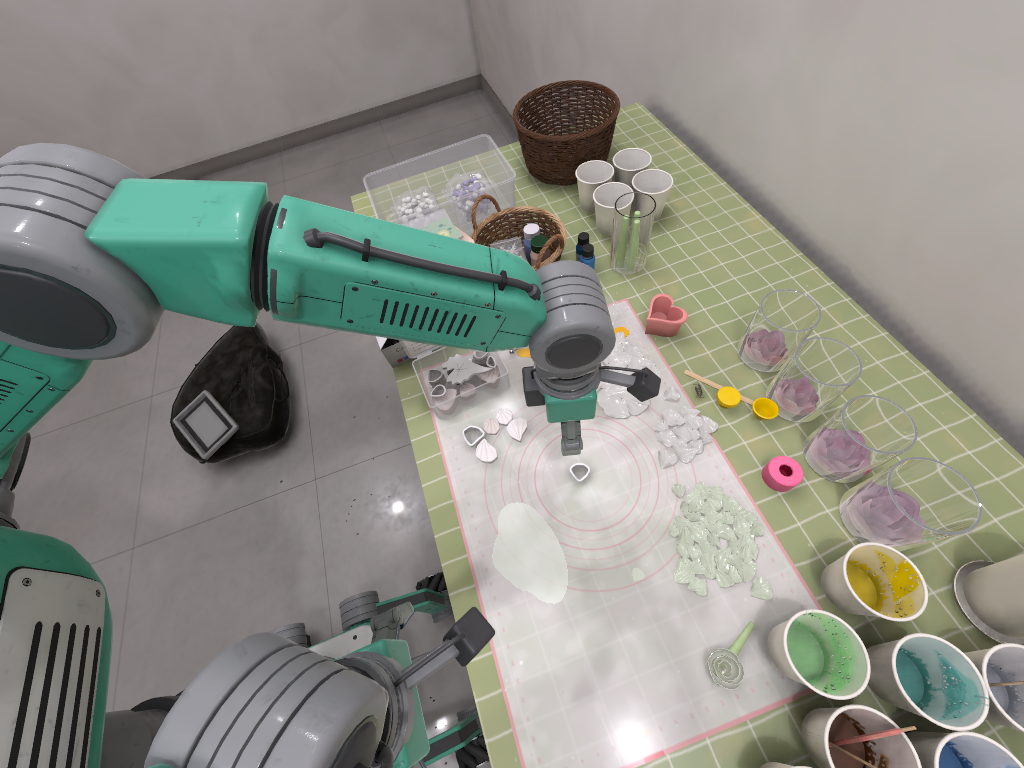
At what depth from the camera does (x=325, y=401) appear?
172.6 centimetres

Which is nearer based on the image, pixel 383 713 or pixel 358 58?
pixel 383 713

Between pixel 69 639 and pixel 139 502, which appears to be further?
pixel 139 502

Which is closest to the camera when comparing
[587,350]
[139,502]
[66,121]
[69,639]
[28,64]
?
[587,350]

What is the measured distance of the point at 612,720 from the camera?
51.9cm

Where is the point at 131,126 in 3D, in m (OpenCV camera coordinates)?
(-2.124, -1.437, 2.421)

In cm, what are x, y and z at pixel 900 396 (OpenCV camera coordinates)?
(60.8, 2.0, 67.9)

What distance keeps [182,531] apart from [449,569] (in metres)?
1.406

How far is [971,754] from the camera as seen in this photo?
44.6 centimetres

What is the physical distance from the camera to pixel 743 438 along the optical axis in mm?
675

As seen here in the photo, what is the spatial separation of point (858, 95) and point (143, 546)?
88.37 inches

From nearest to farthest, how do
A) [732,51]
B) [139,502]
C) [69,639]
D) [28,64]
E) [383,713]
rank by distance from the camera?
[383,713] → [69,639] → [732,51] → [139,502] → [28,64]

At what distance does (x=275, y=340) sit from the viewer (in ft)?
6.327

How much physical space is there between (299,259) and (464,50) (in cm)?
311.6

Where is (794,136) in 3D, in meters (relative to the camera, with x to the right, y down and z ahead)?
(0.528, -0.462, 0.810)

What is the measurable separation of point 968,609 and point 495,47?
2826 mm

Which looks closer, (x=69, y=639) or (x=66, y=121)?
(x=69, y=639)

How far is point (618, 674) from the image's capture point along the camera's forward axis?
541 millimetres

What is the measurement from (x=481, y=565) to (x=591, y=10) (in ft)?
5.180

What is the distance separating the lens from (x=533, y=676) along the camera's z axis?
55.1cm

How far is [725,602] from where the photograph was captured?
0.566 m

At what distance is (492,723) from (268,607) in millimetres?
1136

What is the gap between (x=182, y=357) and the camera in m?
1.946
